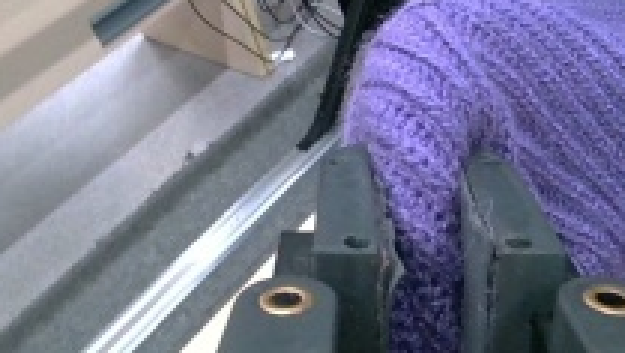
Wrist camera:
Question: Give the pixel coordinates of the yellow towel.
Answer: Not in view

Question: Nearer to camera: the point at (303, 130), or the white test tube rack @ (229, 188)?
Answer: Not in the image

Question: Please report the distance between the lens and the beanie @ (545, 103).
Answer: 0.12 meters

